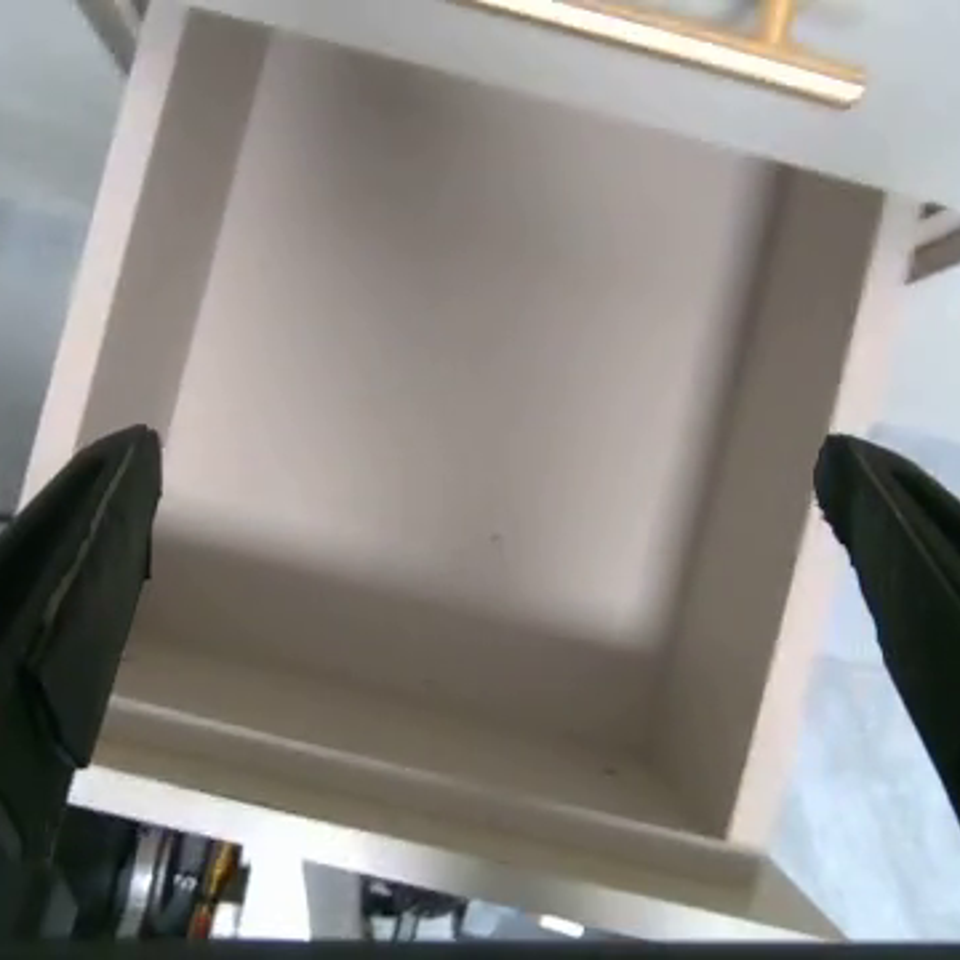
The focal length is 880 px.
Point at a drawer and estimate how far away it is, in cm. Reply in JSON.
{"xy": [484, 321], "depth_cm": 50.3}
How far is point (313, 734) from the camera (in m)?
0.386
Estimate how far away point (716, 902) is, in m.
0.345
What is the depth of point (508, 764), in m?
0.416
